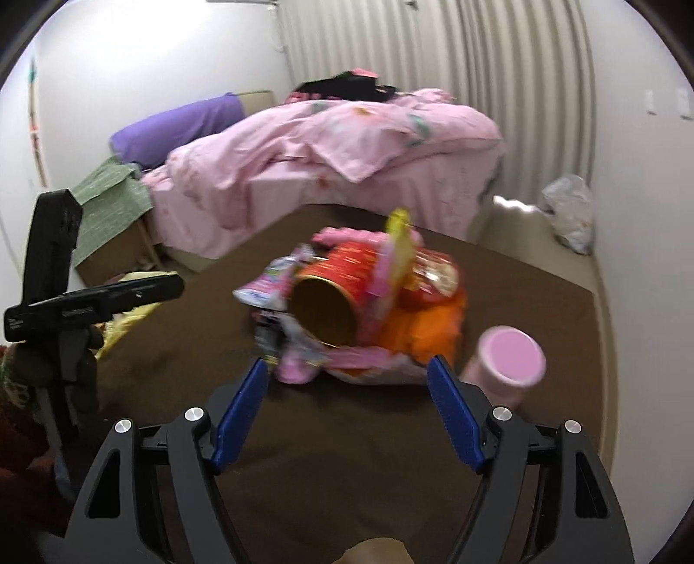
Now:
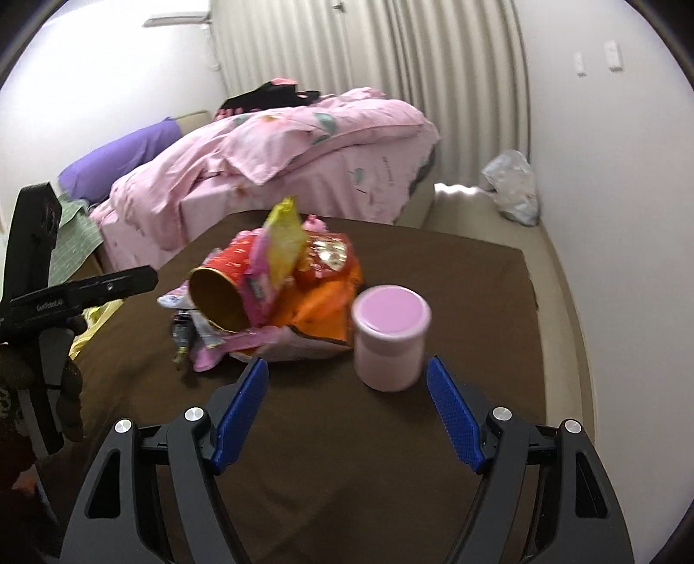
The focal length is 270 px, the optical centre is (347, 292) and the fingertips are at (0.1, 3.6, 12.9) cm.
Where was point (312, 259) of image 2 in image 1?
[420, 278]
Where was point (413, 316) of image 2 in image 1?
[532, 364]
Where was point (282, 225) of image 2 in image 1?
[402, 241]
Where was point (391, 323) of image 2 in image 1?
[514, 368]
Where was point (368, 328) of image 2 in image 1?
[494, 370]
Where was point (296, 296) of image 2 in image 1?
[402, 316]
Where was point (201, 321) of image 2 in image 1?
[293, 328]
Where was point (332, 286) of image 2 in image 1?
[442, 312]
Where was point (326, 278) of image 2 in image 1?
[435, 302]
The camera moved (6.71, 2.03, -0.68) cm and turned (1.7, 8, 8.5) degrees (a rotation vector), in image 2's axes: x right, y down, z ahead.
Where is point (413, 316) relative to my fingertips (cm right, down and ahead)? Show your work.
In image 1: (532, 364)
Lens distortion: too large to triangulate
Estimated depth: about 16.7 cm
Right of the camera = (x - centre x) * depth / focal length = (413 - 347) * 16.7 / 270 = 4.1 cm
Down from the camera = (y - centre y) * depth / focal length = (316 - 292) * 16.7 / 270 = 1.5 cm
From the fingertips = (right, down, depth) - fingertips = (4.1, 1.5, 16.7) - (0.1, 3.6, 12.9) = (4.0, -2.1, 3.8) cm
Between the fingers? no
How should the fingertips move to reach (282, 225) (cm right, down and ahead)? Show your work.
In image 1: (402, 241)
Lens distortion: small
Without the rotation = (402, 241) rotated by (-1.7, -8, -8.5) degrees = (356, 245)
Parallax in x = 356 - 282 = 74 px
Pixels from centre = 356 - 347 = 9 px
Depth = (focal length * move right - pixels from centre * move ahead) / parallax = (270 * 6.71 - 9 * (-0.68)) / 74 = (1811.7 - (-6.12)) / 74 = 1817.82 / 74 = 24.6 cm
Right of the camera: about -6.1 cm
Down from the camera: about -6.4 cm
From the fingertips = (right, down, depth) - fingertips = (-6.1, -6.4, 24.6) - (0.1, 3.6, 12.9) = (-6.2, -10.0, 11.7) cm
Between the fingers? no
